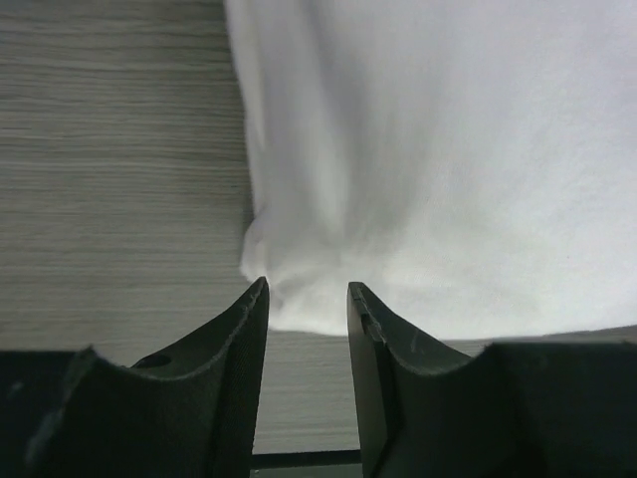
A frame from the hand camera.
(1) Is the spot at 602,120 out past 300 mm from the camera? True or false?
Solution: false
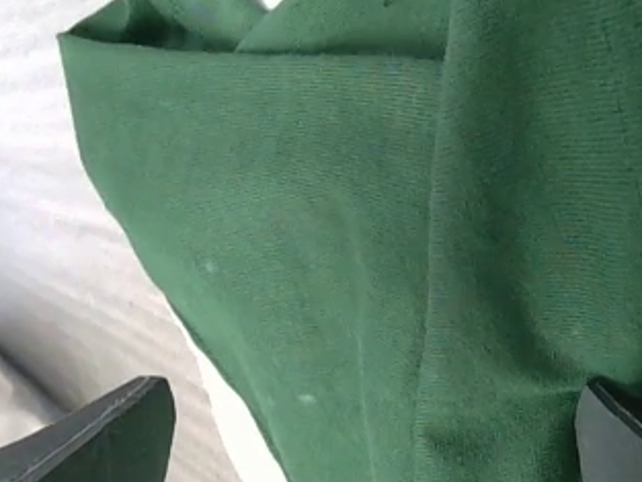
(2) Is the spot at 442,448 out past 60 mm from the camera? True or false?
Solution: true
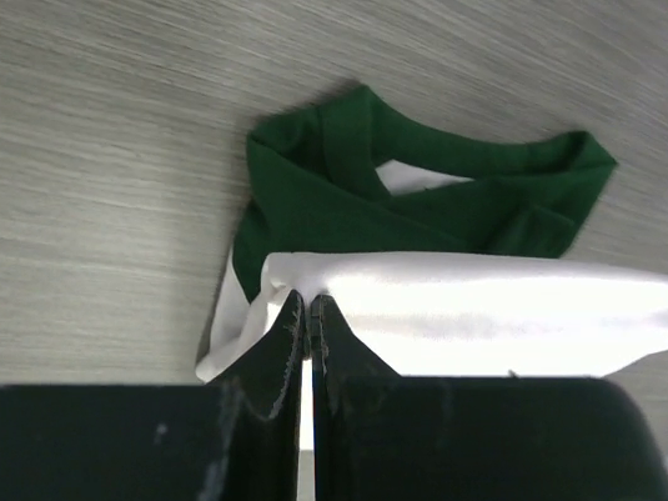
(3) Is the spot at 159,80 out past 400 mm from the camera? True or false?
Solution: false
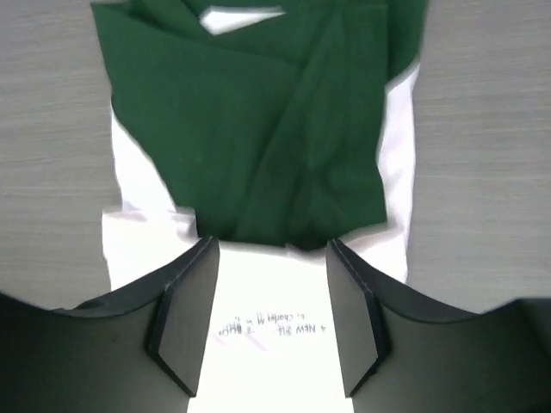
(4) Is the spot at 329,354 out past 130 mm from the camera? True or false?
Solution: true
